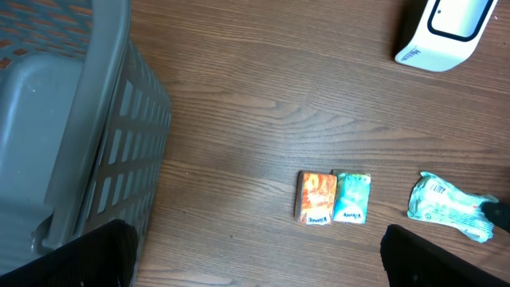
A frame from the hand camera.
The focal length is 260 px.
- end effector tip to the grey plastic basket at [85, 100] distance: 95 mm.
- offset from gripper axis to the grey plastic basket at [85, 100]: Left: 76 mm / up: 39 mm.
